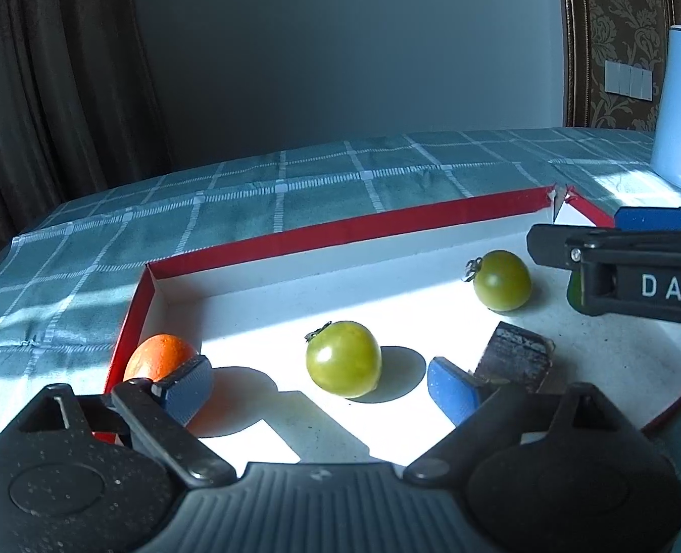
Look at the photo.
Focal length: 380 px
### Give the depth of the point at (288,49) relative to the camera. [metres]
Its depth is about 0.915 metres.

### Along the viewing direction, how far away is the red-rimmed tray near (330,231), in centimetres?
Roughly 24.3 centimetres from the viewpoint.

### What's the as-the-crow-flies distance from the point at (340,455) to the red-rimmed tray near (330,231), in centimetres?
Roughly 14.2 centimetres.

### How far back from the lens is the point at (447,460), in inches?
About 2.5 inches.

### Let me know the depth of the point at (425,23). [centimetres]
82.0 centimetres.

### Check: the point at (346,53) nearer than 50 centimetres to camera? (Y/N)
N

